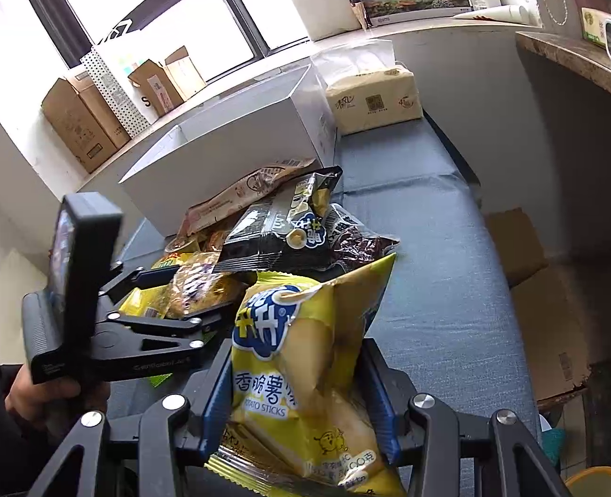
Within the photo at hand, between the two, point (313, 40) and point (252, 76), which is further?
point (313, 40)

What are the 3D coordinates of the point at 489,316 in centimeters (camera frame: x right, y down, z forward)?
(12.7, 4.4, 16.5)

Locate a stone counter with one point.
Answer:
[593, 68]

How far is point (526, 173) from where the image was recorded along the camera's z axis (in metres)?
0.526

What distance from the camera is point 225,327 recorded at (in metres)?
0.229

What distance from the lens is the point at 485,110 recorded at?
454mm

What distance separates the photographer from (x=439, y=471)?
0.148 feet

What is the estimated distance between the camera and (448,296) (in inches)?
7.46

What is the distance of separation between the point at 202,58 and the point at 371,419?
1.272 meters

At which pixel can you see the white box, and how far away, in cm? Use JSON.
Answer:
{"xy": [231, 153], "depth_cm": 31.2}

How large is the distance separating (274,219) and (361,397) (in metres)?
0.178

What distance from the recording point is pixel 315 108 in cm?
34.1

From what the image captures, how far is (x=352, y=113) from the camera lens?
1.304 ft

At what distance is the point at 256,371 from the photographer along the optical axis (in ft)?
0.307

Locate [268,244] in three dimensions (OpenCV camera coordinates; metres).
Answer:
(-0.029, -0.003, 0.230)

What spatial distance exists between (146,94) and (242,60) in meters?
0.393

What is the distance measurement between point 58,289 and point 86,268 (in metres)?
0.031

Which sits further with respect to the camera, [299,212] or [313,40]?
[313,40]

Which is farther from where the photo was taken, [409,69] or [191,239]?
[409,69]

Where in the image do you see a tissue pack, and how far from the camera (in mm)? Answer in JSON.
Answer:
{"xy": [372, 97], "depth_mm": 374}
